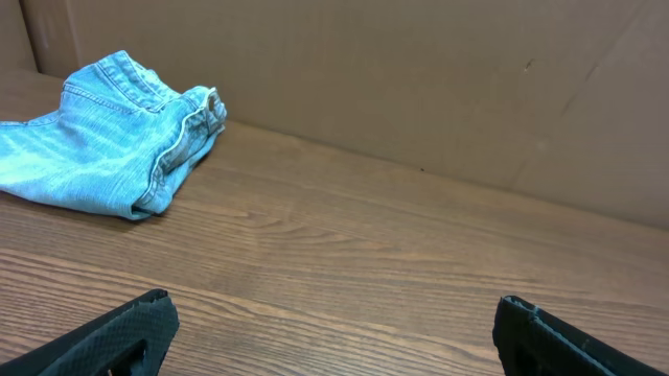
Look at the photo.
the sky-blue garment at <100, 158> fingertip range (centimetres): 37.9
